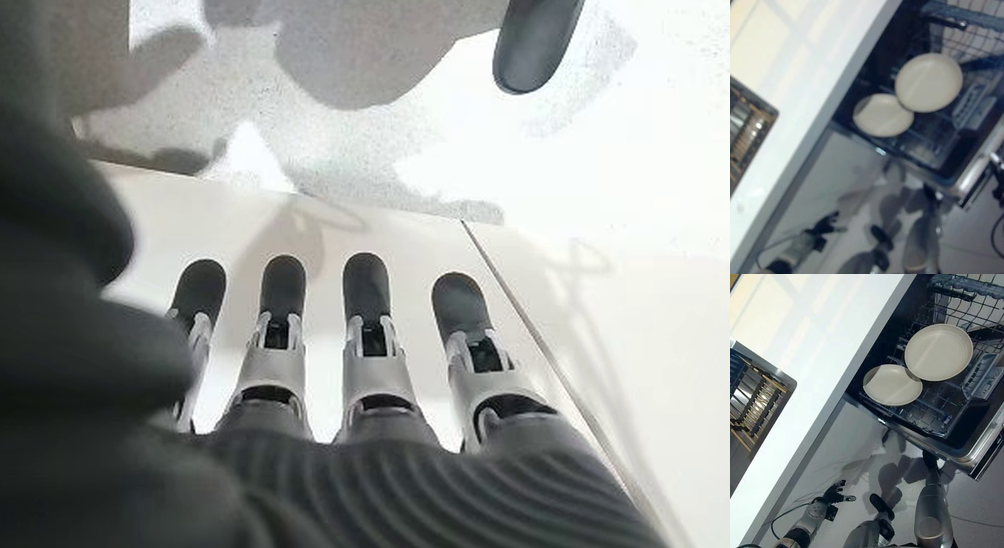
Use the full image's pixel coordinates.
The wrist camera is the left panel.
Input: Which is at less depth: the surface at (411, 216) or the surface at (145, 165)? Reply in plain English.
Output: In the comparison between the surface at (411, 216) and the surface at (145, 165), the closer to the camera is the surface at (411, 216).
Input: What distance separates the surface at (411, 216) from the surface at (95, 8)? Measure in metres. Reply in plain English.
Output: The straight-line distance between the surface at (411, 216) and the surface at (95, 8) is 0.418 meters.
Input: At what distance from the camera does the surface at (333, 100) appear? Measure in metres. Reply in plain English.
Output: The estimated depth of the surface at (333, 100) from the camera is 0.563 meters.
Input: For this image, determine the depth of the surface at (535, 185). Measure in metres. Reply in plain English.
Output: The camera's distance to the surface at (535, 185) comes out to 0.600 meters.
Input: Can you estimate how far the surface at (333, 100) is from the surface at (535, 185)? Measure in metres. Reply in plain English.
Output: The vector from the surface at (535, 185) to the surface at (333, 100) has a length of 0.241 meters.
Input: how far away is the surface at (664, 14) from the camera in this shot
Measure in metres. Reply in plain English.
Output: Measured from the camera, the surface at (664, 14) is 0.551 meters away.
